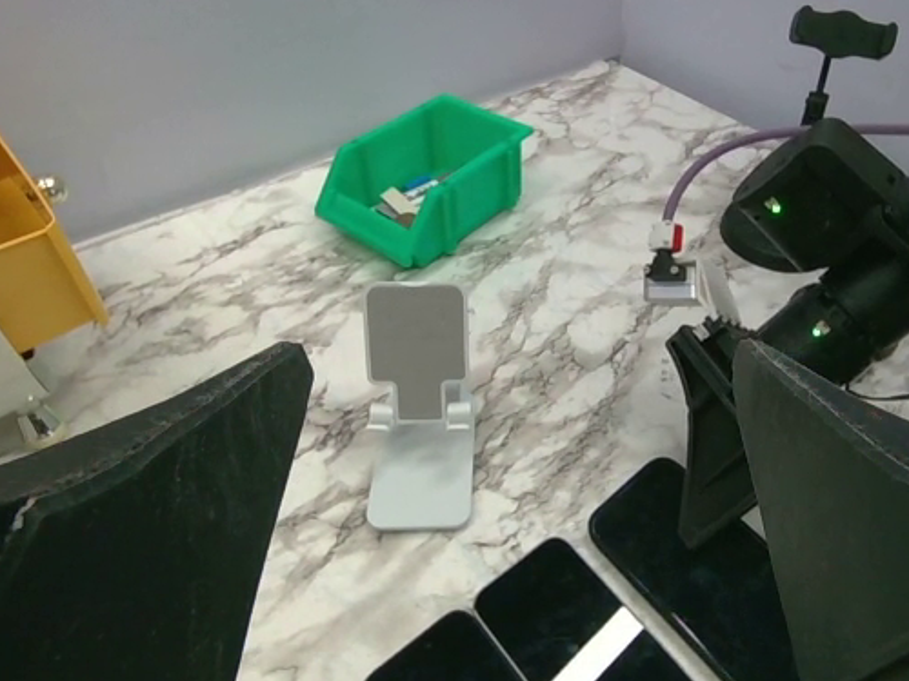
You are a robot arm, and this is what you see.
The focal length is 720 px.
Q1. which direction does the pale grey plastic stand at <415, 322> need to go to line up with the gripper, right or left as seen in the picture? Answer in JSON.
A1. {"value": "right"}

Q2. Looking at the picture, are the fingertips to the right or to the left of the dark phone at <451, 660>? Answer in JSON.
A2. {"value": "right"}

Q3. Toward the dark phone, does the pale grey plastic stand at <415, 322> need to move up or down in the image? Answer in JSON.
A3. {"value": "down"}

